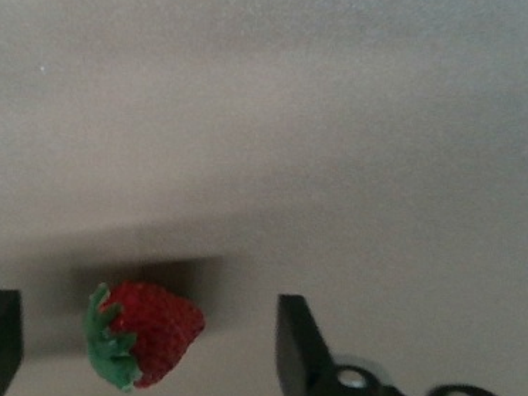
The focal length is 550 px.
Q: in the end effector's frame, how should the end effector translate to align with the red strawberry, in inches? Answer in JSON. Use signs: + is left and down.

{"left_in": 0.0, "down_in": -0.3}

